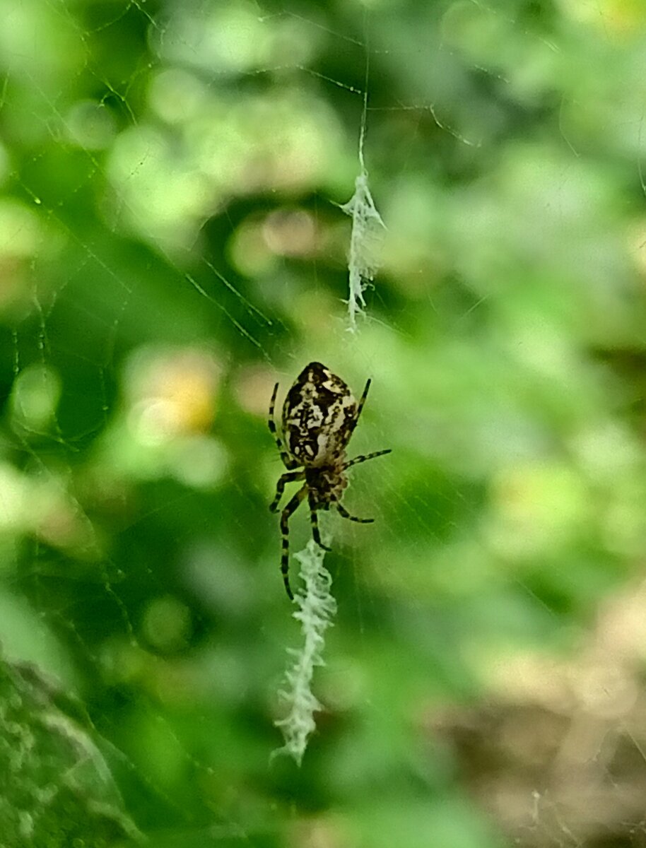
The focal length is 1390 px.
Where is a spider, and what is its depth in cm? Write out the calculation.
Position in the image: (315, 449)
Edges: (292, 599), (324, 365)
Size in the image = sqrt((324 - 292)**2 + (599 - 365)**2) = 236 px
Actual size ~ 1.1 cm
Distance = focal length * actual size / size in the image = 1390 * 1.1 / 236 = 6.5 cm
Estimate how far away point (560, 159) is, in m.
0.072
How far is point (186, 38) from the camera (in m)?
0.068
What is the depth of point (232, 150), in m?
0.071
